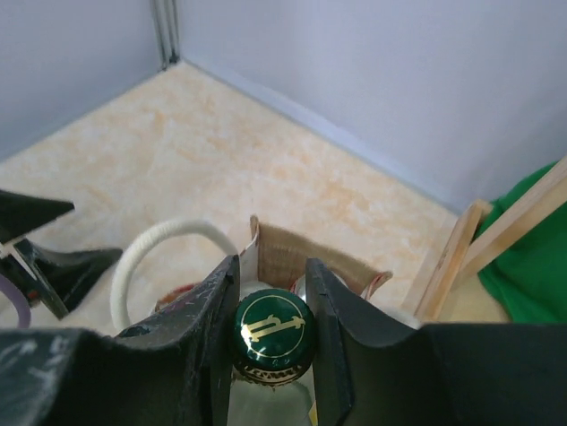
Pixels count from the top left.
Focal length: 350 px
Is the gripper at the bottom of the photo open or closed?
The gripper is partly open, with its fingers on either side of a round green top.
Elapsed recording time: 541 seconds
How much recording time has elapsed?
541 seconds
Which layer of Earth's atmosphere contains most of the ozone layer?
The stratosphere
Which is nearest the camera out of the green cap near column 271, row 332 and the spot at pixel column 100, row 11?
green cap near column 271, row 332
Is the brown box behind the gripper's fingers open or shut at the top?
Open
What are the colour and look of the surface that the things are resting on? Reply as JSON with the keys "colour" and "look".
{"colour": "beige", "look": "mottled"}
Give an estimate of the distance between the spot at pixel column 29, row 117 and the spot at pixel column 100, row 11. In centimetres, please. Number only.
21.6
